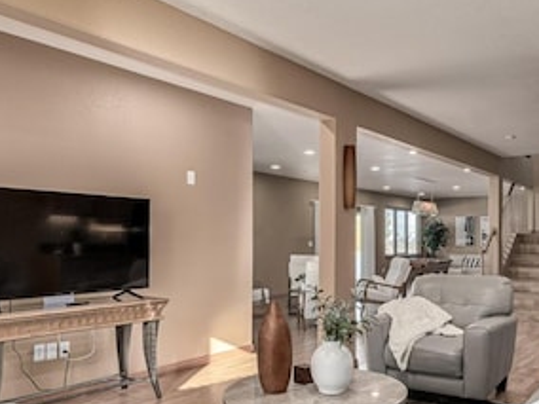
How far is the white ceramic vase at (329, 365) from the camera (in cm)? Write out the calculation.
Endpoints: (331, 340), (331, 395)
True size ≈ 25.6 cm
Size in the image = 395 - 340 = 55 px
Focal length ≈ 550 px
Distance = focal length × true size / size in the image = 550 × 25.6 / 55 = 256.0 cm
